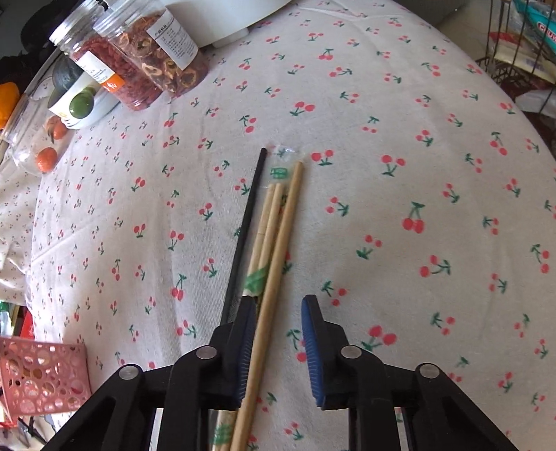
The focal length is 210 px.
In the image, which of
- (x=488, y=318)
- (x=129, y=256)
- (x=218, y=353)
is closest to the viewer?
(x=218, y=353)

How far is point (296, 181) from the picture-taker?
15.1 centimetres

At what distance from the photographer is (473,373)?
91mm

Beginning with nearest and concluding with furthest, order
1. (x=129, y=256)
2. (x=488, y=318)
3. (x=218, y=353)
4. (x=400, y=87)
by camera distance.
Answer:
(x=218, y=353) < (x=488, y=318) < (x=400, y=87) < (x=129, y=256)

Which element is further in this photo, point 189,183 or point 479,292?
point 189,183

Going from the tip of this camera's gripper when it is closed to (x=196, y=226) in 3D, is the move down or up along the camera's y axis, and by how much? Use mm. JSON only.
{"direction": "up", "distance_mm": 41}

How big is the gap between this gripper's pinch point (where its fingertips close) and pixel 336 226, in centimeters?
5.2

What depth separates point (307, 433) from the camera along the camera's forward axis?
0.110 meters

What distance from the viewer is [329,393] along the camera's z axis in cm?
6.2

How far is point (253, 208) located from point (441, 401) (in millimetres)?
139

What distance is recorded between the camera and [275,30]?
20.7 centimetres

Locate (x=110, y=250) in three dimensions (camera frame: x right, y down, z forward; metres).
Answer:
(-0.151, 0.015, 0.194)

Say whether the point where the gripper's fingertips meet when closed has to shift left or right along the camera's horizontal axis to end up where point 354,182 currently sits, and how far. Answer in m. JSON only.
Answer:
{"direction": "right", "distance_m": 0.042}

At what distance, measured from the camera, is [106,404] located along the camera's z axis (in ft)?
0.147

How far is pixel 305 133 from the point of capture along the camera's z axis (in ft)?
0.531

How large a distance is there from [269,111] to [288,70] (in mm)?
47

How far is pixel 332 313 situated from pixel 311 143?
10.5cm

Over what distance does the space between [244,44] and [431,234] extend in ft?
0.814

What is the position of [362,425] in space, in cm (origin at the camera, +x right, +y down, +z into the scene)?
(1.9, 4.4, 4.4)

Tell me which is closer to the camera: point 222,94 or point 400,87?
point 400,87

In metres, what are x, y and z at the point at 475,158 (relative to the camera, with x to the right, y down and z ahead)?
(0.121, -0.046, 0.120)

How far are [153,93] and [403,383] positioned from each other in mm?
313

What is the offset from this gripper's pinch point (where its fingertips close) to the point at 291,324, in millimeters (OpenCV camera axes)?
(5, 12, 3)

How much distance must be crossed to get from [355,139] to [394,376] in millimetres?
134

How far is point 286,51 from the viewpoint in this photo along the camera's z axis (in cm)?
19.2

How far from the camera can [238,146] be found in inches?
6.94

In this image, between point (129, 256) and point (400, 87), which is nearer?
point (400, 87)
